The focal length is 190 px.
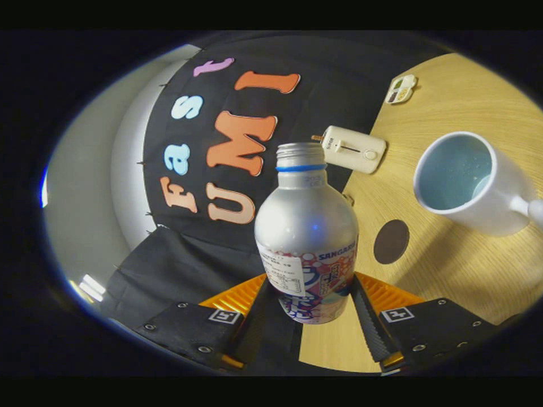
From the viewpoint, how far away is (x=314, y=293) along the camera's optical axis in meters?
0.10

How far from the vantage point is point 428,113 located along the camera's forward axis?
8.15 inches

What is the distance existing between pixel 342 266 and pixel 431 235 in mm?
182

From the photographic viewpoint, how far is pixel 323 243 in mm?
88

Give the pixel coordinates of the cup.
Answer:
[468, 183]

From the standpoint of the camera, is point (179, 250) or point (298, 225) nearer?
point (298, 225)

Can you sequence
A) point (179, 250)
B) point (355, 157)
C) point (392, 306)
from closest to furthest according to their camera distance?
point (392, 306), point (355, 157), point (179, 250)

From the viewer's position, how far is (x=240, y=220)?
1.23 m

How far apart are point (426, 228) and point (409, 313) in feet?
0.66

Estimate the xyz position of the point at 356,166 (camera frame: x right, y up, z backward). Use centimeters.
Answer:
(22.7, 12.0, -46.1)

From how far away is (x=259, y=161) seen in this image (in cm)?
90.9

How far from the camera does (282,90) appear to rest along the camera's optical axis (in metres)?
0.65

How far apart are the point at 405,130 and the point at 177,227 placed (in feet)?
5.35

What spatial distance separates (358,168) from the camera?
46.1 centimetres

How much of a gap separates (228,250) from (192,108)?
3.884 feet

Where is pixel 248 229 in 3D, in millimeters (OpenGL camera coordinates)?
(-166, -206, -1268)

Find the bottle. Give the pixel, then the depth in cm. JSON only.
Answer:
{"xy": [305, 237], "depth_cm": 8.9}

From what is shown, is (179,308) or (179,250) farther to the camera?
(179,250)

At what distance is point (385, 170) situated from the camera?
0.38m
